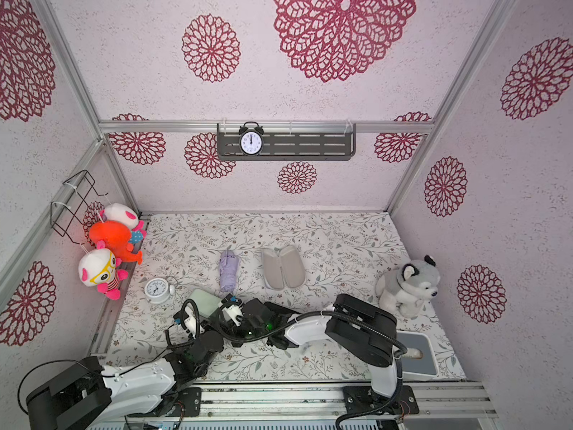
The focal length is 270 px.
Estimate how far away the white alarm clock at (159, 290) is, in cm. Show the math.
Actual size ≈ 10.9 cm
Opposite edges: (143, 290), (175, 290)
Size in pixels = 175 - 143 = 32 px
Depth = focal length · actual size / size in pixels = 270 · 10.9 / 32 = 92.0 cm
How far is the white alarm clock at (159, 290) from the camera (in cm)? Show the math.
Actual size ≈ 9.3 cm
Opposite edges: (159, 277), (159, 303)
Size in pixels = 303 - 277 = 26 px
Depth = focal length · actual size / size in pixels = 270 · 9.3 / 26 = 96.6 cm
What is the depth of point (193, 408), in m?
0.753
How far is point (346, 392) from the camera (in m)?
0.770
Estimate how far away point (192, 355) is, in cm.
65.7
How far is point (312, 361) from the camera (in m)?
0.830
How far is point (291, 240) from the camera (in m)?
1.144
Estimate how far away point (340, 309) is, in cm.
55.5
